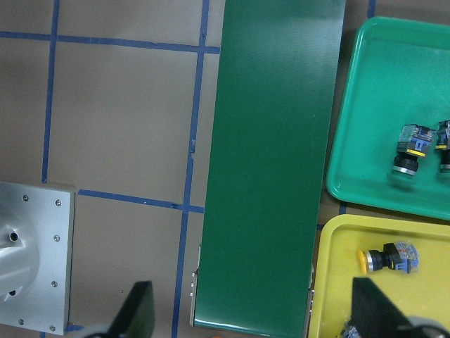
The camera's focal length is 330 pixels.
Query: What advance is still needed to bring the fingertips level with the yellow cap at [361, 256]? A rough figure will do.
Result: 29 cm
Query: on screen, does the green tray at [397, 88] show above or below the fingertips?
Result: Above
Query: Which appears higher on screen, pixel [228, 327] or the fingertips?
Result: The fingertips
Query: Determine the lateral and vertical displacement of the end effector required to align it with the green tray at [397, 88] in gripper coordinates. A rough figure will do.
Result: Right 23 cm; up 14 cm
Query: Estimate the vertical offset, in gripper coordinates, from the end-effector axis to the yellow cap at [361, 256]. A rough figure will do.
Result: Down 9 cm
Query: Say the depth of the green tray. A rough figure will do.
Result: 46 cm
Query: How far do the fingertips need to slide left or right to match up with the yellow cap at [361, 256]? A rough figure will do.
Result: Right 18 cm
